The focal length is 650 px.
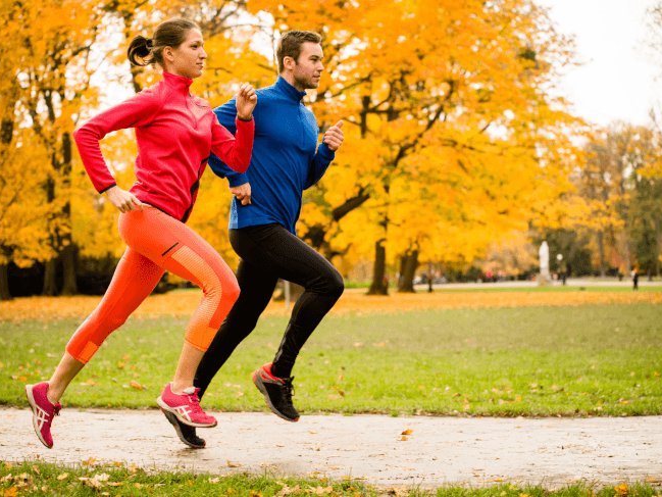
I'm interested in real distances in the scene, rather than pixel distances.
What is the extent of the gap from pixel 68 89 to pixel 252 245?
15.5m

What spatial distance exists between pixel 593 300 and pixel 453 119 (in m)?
9.42

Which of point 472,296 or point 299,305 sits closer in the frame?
point 299,305

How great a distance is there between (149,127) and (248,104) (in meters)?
0.51

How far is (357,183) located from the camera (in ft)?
68.3

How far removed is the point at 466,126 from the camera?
24355 mm

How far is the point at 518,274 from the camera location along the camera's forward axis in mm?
76039

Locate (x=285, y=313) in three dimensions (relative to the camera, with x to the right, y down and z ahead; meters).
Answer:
(-1.29, 1.84, 18.43)

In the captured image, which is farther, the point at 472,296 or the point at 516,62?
the point at 472,296

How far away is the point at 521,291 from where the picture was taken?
38113 millimetres

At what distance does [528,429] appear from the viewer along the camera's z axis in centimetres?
433

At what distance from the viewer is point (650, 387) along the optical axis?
620 centimetres

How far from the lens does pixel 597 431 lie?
4216 millimetres

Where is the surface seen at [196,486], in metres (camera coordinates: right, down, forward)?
(-0.60, 1.05, 2.89)

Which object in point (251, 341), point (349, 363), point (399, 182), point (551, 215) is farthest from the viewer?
point (551, 215)

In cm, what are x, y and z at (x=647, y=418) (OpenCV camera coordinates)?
(227, 122, 467)

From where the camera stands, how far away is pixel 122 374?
7435mm

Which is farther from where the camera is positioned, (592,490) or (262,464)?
(262,464)

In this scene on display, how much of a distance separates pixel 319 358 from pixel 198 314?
5832 mm

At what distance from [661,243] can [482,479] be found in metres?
59.3

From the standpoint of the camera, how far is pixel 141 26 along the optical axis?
58.0 ft

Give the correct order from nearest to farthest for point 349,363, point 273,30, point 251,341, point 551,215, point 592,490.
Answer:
1. point 592,490
2. point 349,363
3. point 251,341
4. point 273,30
5. point 551,215

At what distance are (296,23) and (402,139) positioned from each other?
4777 mm
